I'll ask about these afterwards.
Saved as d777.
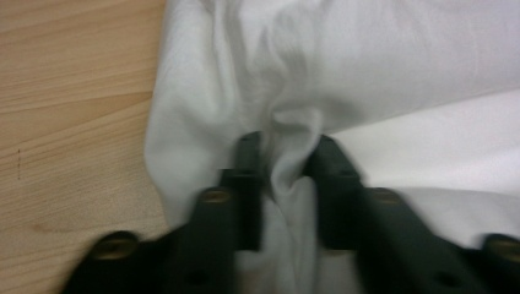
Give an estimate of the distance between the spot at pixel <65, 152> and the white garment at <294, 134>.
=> 0.105 meters
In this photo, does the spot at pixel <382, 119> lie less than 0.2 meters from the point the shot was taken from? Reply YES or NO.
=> YES
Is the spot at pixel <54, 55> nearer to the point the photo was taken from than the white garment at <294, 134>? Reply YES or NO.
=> NO
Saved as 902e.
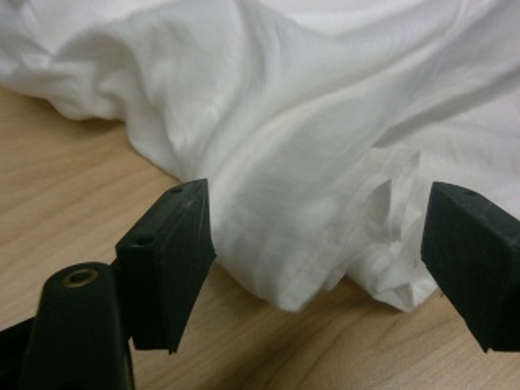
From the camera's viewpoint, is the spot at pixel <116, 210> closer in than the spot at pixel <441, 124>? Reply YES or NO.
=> YES
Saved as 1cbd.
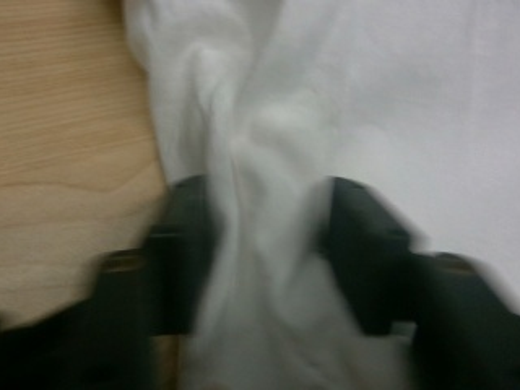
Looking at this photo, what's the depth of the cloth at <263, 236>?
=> Around 0.100 meters.
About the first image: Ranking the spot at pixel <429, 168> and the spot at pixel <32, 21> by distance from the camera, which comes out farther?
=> The spot at pixel <32, 21> lies farther out.
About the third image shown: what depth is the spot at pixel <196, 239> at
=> Estimated at 0.078 meters.
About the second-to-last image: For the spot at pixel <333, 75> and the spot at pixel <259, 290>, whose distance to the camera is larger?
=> I'd go with the spot at pixel <333, 75>.
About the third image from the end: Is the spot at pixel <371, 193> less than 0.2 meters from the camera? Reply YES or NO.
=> YES
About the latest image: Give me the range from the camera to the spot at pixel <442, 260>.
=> Looks like 0.073 meters.
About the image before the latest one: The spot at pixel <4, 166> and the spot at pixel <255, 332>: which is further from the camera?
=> Farther: the spot at pixel <4, 166>
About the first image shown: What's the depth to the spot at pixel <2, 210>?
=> Maybe 0.110 meters.
